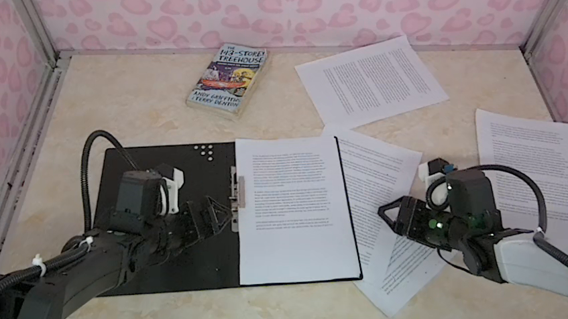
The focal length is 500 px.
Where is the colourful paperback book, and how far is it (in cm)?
(224, 84), 113.3 cm
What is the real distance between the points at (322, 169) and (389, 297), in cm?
26.9
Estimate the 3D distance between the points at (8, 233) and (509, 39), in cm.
121.6
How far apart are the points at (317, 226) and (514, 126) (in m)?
0.501
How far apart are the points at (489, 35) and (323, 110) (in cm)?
49.2
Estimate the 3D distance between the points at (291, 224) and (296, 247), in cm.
4.4
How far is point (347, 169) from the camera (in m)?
1.017
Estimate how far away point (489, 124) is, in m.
1.090
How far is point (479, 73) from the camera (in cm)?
119.4
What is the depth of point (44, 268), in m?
0.504
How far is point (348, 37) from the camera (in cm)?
125.3
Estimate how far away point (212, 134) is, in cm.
108.0
